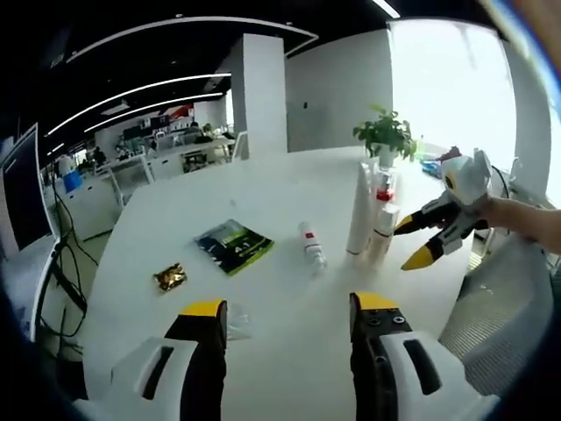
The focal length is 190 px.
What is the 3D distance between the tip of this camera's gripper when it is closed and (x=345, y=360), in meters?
0.155

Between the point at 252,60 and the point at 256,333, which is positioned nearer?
the point at 256,333

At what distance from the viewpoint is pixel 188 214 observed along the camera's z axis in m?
0.508

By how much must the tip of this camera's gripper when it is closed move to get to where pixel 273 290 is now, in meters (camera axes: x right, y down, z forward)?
(-0.015, 0.075, 0.148)

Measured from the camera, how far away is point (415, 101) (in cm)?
162.4

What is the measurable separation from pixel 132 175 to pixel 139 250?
1.710 m

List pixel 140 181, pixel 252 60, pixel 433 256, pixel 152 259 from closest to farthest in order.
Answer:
pixel 433 256, pixel 152 259, pixel 140 181, pixel 252 60

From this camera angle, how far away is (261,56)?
2.166m

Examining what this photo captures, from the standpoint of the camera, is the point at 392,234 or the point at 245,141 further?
the point at 245,141

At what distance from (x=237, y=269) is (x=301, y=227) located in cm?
15.5

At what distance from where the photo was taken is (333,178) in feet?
2.437

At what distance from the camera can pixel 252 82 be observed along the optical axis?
7.619ft

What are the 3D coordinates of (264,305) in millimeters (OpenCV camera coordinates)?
(-29, 140, 246)

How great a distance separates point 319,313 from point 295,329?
4.2 centimetres

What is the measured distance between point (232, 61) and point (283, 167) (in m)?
2.869

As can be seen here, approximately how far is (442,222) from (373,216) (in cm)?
12.4

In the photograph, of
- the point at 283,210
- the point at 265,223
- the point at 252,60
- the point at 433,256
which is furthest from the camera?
the point at 252,60

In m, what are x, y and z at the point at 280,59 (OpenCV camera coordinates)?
(-0.071, -2.501, 2.324)

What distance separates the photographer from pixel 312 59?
256.3cm

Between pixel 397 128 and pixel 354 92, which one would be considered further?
pixel 354 92

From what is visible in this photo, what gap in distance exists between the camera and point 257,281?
29.1 centimetres

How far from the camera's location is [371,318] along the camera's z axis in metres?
0.075

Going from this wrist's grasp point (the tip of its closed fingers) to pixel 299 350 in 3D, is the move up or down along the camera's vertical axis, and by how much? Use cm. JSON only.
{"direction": "down", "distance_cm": 12.2}

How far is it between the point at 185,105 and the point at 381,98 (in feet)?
17.245

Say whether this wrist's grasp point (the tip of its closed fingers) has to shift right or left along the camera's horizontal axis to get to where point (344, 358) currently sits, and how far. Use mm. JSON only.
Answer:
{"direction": "right", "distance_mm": 75}

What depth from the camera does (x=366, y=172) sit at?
22.7 centimetres

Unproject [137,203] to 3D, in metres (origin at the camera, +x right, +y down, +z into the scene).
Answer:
(-0.634, -0.028, 0.615)
